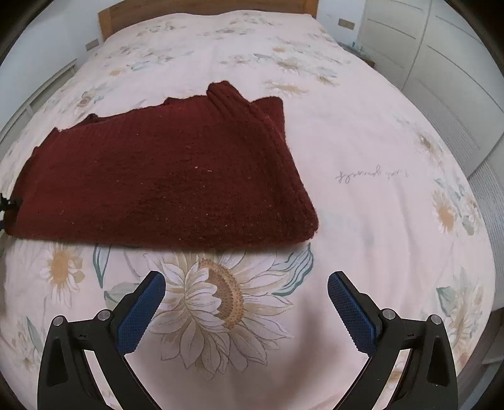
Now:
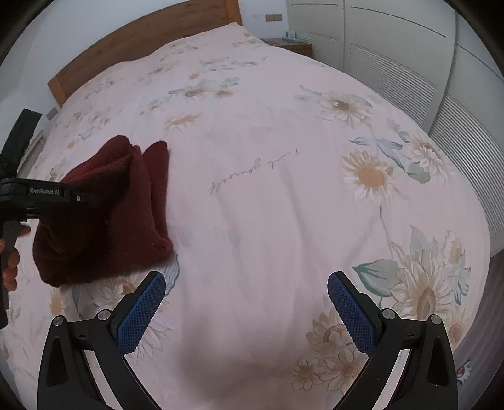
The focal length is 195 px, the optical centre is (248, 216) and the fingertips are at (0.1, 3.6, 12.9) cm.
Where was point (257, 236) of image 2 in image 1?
[385, 241]
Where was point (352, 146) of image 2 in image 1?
[435, 185]
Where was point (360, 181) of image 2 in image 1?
[440, 218]
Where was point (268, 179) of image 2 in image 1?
[387, 190]
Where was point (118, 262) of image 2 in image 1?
[219, 234]
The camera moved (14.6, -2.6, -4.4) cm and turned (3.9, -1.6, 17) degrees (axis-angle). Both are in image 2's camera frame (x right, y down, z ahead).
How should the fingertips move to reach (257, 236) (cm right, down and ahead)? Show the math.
Same point in image 1: (385, 241)
Lens distortion: too large to triangulate
Depth by eye ≈ 20.9 cm
Right of the camera = (x - centre x) * depth / focal length = (257 - 248) * 20.9 / 195 = 1.0 cm
Down from the camera = (y - centre y) * depth / focal length = (236 - 216) * 20.9 / 195 = 2.1 cm
From the fingertips = (right, down, depth) - fingertips = (1.0, 2.1, 20.9) - (0.1, 3.6, 12.9) = (0.9, -1.5, 8.0) cm
Between the fingers? no
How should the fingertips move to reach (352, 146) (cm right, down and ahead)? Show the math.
Same point in image 1: (435, 185)
Lens distortion: too large to triangulate
Depth by eye ≈ 26.0 cm
Right of the camera ≈ 16.2 cm
Down from the camera ≈ -10.9 cm
From the fingertips = (right, down, depth) - fingertips = (16.2, -10.9, 26.0) - (0.1, 3.6, 12.9) = (16.1, -14.5, 13.1) cm
Between the fingers? no
